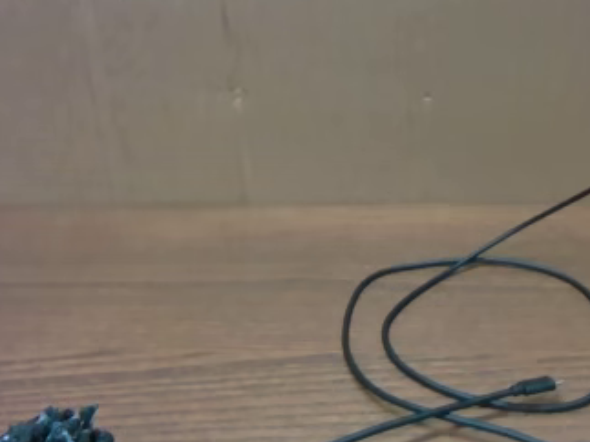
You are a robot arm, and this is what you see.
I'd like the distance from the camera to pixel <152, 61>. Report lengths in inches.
24.3 in
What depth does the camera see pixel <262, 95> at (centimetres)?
61.0 cm
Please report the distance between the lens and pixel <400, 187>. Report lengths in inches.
24.4 in
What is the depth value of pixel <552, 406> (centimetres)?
33.1 cm
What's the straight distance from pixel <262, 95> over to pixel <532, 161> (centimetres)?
28.4 cm
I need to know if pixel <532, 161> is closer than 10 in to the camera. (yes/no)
no
